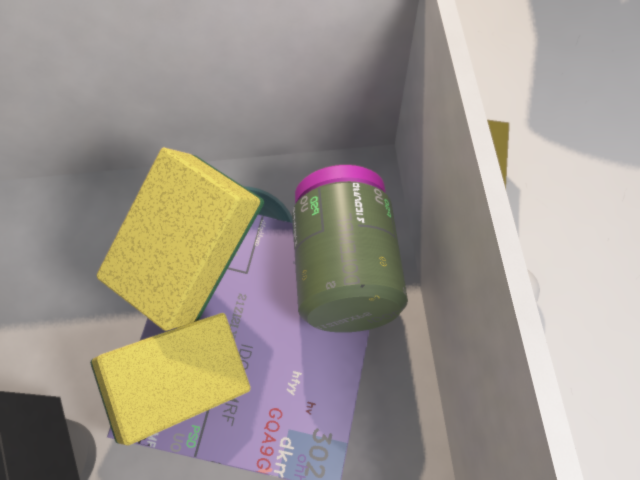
> In this picture, how far from the camera is the point at (500, 351)? Answer in inches.
11.8 inches
> Going by depth from the camera, is the jar @ (346, 251) the nearer one relative to the point at (130, 461)? Return a boolean.
True
> Compare the depth of the sponge @ (178, 239) and the point at (625, 159). Which is farther?
The point at (625, 159)
> the point at (167, 430) further than 9 inches from cam
Return a boolean.
True
> What is the Euclidean distance between the sponge @ (178, 239) and the jar @ (346, 251)? Answer in inches.
4.3 inches
> Estimate how far from the lens the point at (514, 452) is. Answer in inches.
11.5 inches
